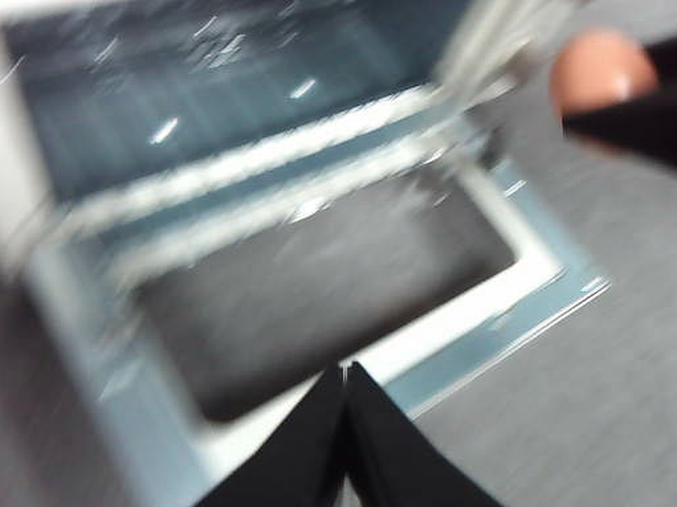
| point (584, 164) observed depth (cm) | 49.3 |
| camera-to-point (171, 454) distance (cm) | 29.2 |
| nearest to cam (point (313, 436)|point (314, 336)) | point (313, 436) |
| point (406, 364) range from camera (cm) | 33.0 |
| camera range to point (427, 434) (cm) | 35.7 |
| point (247, 436) distance to camera (cm) | 29.3 |
